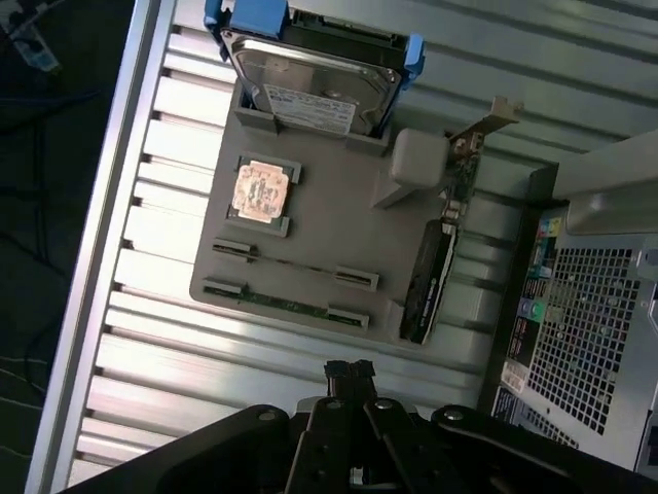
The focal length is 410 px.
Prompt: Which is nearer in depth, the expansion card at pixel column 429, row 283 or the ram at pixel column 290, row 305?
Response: the expansion card

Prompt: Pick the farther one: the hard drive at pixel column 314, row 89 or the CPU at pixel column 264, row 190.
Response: the CPU

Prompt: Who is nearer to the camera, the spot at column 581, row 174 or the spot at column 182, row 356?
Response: the spot at column 581, row 174

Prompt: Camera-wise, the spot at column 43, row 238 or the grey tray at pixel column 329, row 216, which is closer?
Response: the grey tray at pixel column 329, row 216

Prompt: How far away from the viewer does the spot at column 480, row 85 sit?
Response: 37 cm

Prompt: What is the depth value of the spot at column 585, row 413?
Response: 25 cm

